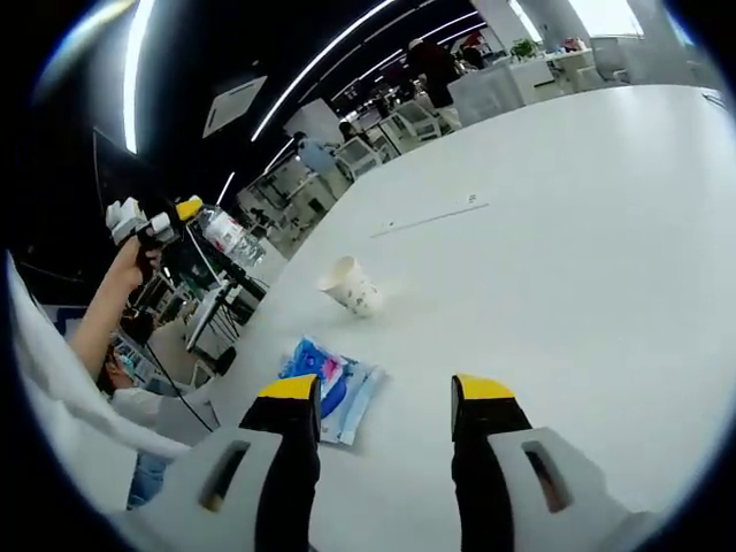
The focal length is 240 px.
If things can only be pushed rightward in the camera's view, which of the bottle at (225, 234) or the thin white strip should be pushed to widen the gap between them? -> the thin white strip
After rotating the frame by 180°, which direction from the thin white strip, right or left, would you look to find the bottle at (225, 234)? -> right
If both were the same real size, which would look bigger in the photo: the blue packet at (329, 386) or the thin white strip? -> the blue packet
